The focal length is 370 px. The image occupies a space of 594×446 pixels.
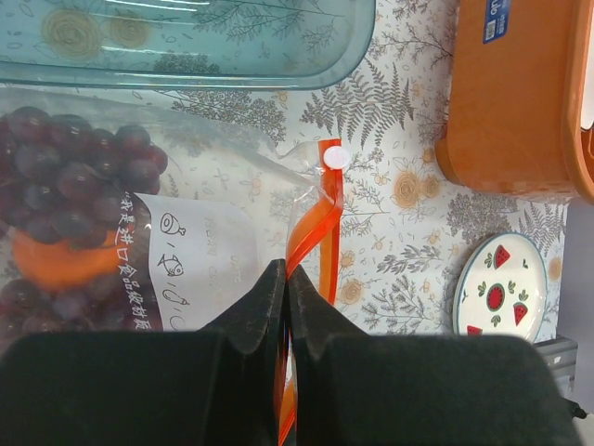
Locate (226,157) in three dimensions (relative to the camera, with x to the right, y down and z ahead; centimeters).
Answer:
(-5.8, -6.4, 33.9)

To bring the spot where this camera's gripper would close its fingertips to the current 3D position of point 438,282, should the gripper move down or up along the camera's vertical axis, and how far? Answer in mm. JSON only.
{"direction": "down", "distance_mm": 56}

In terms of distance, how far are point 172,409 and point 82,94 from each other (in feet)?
1.054

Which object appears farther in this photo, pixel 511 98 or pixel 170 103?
pixel 511 98

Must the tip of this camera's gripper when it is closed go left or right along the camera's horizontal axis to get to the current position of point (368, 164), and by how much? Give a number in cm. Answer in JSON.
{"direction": "right", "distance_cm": 9.0}

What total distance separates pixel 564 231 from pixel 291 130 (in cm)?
54.1

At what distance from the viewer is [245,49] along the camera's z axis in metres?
0.339

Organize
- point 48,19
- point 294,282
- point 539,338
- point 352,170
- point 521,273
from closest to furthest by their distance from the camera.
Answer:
point 294,282, point 48,19, point 352,170, point 521,273, point 539,338

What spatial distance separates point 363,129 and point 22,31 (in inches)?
12.38

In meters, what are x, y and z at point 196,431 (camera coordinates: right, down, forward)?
(-0.007, 0.016, 0.028)

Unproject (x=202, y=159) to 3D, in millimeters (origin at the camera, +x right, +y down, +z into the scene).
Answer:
(-78, -60, 326)

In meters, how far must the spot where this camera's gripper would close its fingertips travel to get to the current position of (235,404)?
0.108

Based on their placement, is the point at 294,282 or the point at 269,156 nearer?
the point at 294,282

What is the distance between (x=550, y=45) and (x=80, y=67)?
1.316ft

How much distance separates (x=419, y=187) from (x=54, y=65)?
1.288ft

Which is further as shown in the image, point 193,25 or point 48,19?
point 193,25

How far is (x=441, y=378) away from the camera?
0.102ft

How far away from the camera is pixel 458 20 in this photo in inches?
17.08

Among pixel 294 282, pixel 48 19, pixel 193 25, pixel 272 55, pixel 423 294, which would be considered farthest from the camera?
pixel 423 294

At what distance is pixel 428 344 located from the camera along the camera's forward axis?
3.3 cm

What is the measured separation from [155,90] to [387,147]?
25.8 centimetres

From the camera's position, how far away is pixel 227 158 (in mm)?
340

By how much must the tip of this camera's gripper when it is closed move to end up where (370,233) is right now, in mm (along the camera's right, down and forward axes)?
(95, -10, 274)

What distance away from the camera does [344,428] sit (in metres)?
0.030

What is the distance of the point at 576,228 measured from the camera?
2.085ft

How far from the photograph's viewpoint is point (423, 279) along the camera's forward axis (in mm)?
469

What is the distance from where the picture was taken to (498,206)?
20.76 inches
